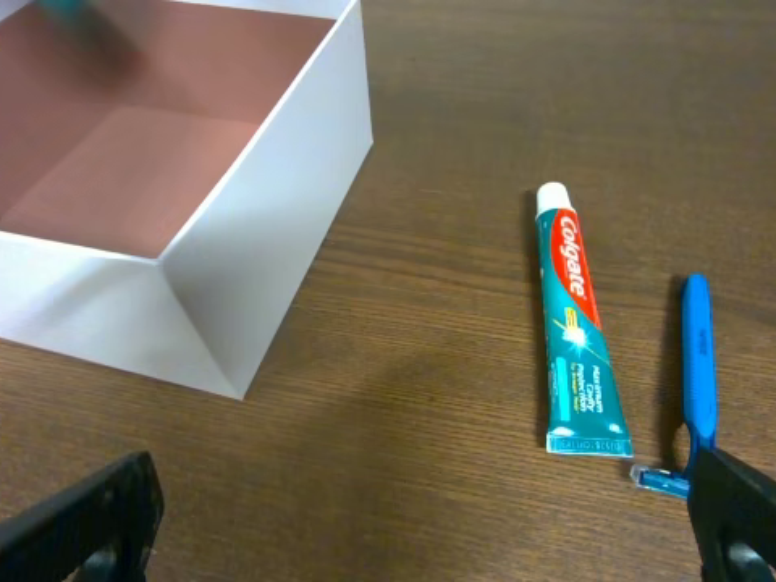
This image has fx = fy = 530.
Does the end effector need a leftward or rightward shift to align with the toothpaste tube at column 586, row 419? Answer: right
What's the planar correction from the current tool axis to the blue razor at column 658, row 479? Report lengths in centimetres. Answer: right 9.3 cm and down 7.5 cm
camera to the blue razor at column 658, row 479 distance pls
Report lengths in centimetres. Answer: 19.6 cm
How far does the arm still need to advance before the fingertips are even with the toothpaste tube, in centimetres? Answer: 9.8 cm
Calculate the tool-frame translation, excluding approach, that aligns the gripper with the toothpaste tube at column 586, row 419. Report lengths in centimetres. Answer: right 7.0 cm and down 6.4 cm
